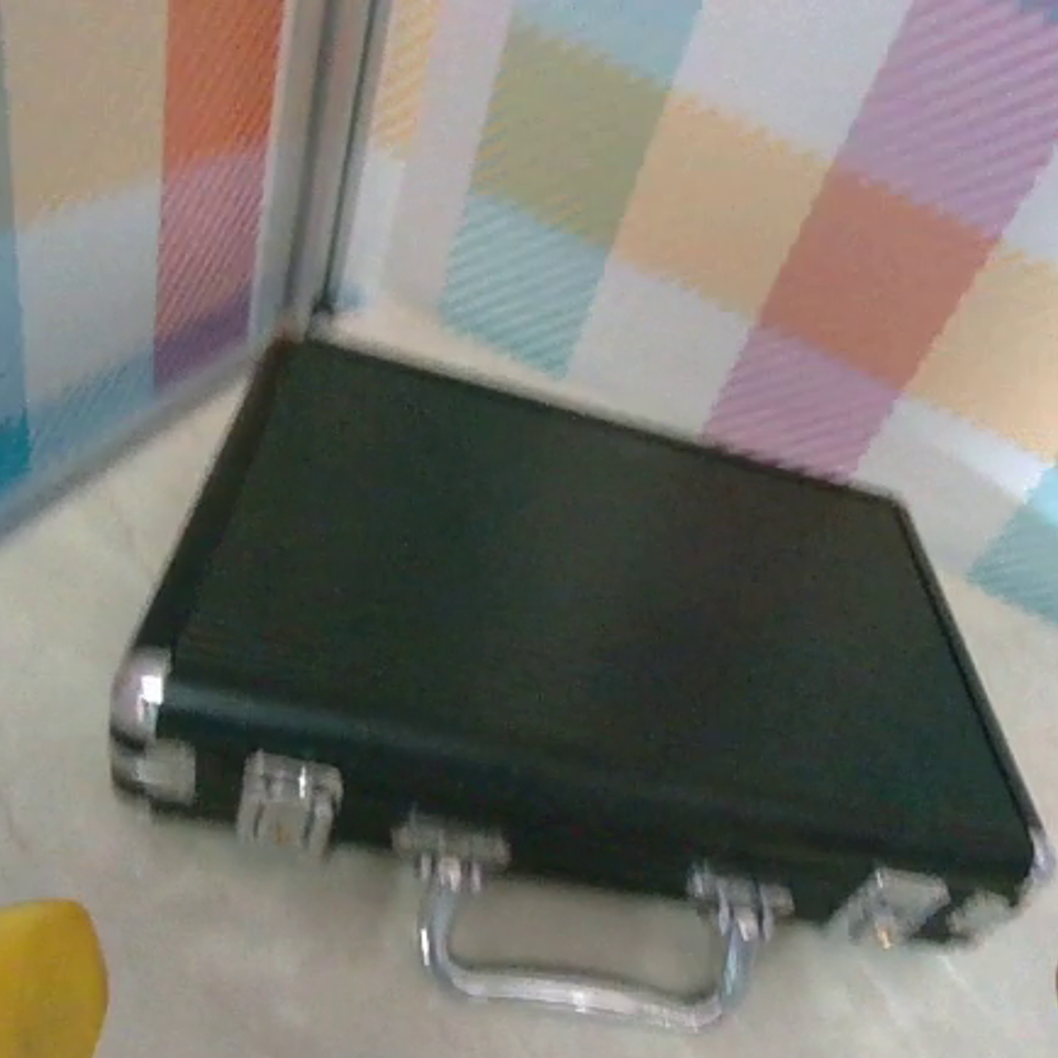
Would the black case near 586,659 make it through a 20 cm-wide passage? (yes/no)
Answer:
no
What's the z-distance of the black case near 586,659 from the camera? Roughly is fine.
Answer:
31 cm
